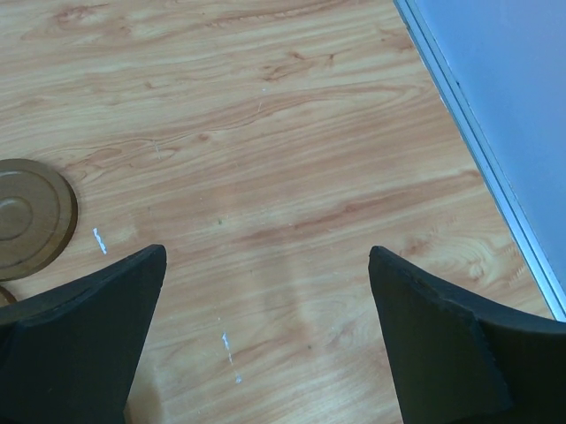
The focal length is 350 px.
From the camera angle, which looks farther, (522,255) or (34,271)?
(522,255)

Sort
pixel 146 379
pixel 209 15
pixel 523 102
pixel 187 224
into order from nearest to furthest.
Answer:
pixel 146 379
pixel 187 224
pixel 523 102
pixel 209 15

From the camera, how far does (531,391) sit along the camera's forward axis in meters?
0.057

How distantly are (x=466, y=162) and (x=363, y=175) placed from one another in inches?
4.47

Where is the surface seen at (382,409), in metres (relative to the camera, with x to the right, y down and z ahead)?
(0.084, 0.165, 0.282)

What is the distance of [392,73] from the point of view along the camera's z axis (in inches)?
14.99

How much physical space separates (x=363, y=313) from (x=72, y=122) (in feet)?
1.087

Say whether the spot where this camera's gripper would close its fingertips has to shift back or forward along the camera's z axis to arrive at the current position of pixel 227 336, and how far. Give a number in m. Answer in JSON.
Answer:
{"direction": "forward", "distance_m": 0.141}

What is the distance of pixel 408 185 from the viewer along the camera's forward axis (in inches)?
13.50

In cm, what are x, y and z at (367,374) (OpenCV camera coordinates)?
(7.4, 13.9, 28.9)

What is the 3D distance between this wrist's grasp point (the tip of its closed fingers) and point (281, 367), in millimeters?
177

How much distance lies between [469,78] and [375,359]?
341 mm

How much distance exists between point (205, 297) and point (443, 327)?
0.799 feet

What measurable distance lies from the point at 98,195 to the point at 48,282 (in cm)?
8.5

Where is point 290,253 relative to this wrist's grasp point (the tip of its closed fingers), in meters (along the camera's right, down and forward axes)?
(0.016, 0.020, 0.165)

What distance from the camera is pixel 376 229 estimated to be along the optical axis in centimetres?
32.7

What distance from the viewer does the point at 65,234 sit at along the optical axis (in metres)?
0.297

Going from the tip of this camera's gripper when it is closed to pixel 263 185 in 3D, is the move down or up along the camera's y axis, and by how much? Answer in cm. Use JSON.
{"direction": "up", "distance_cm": 4.2}

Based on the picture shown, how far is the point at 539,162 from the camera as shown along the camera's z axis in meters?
0.353

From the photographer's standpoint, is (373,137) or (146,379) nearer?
(146,379)

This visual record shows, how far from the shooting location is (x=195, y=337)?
287mm

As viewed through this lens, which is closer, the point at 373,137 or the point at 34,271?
the point at 34,271

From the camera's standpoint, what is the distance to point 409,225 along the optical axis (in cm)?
33.0

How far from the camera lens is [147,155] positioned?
33.1cm

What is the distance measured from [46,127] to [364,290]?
0.341 m

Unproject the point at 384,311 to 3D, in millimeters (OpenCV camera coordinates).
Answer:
(39, 38, 129)

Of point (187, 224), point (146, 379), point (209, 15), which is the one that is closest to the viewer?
point (146, 379)
